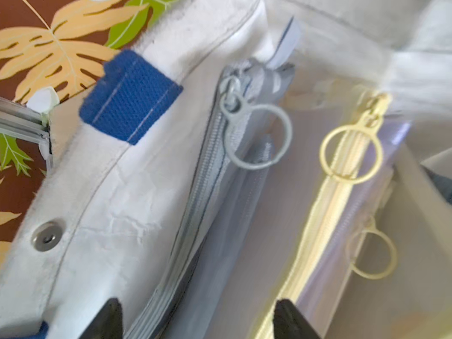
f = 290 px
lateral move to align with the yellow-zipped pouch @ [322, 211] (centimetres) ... 5.6 right
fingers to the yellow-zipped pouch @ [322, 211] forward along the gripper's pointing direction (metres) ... 0.042
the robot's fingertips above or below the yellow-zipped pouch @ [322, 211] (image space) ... below
